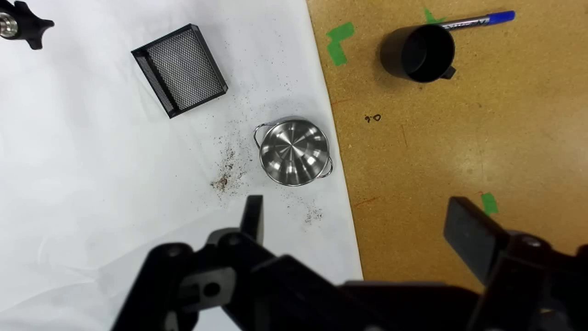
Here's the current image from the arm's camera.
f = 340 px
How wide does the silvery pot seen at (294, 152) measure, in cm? About 12.8 cm
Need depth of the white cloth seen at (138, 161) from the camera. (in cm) About 61.6 cm
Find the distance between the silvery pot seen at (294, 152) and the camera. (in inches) About 24.0 in
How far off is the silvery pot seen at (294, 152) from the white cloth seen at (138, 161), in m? About 0.285 m
